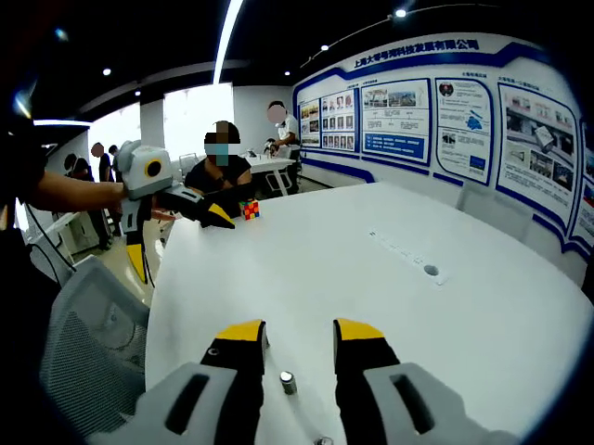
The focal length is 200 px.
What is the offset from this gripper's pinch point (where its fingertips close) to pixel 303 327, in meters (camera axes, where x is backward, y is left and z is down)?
(-0.155, 0.000, 0.092)

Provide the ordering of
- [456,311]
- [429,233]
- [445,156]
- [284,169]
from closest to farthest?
[456,311] < [429,233] < [445,156] < [284,169]

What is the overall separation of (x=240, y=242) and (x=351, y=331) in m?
0.482

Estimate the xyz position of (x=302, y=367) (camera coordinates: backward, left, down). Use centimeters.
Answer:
(-21.7, -0.2, 18.6)

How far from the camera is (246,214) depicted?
0.663 metres

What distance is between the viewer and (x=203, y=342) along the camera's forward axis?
245mm

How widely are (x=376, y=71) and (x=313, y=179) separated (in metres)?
2.719

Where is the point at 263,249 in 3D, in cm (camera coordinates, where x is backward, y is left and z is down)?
(-49.5, 9.5, 5.2)

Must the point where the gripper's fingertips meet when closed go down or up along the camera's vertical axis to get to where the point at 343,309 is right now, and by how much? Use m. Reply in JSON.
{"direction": "down", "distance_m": 0.075}

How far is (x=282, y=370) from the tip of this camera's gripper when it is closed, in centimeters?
15.7

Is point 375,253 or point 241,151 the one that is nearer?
point 375,253

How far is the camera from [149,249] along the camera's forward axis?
6.261 feet

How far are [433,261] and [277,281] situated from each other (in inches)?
14.94

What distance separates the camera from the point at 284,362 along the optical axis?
22.4 cm

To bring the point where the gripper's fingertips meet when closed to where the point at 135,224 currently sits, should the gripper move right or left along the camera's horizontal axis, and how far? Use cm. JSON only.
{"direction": "left", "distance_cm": 21.2}

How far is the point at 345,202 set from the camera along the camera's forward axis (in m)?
0.802

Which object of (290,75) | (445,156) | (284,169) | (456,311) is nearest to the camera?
(456,311)

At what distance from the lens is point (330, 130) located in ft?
10.652

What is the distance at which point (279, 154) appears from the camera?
274.2cm

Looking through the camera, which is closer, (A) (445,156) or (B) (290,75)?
(A) (445,156)

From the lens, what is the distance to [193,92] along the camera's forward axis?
10.454 ft

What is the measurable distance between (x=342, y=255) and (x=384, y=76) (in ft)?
8.791

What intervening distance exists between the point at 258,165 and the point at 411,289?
81.73 inches

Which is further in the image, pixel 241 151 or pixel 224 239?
pixel 241 151

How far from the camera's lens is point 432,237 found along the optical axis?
0.508 m

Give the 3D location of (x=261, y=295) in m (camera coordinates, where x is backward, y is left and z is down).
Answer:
(-0.348, 0.073, 0.123)

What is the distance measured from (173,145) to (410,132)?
4596 millimetres
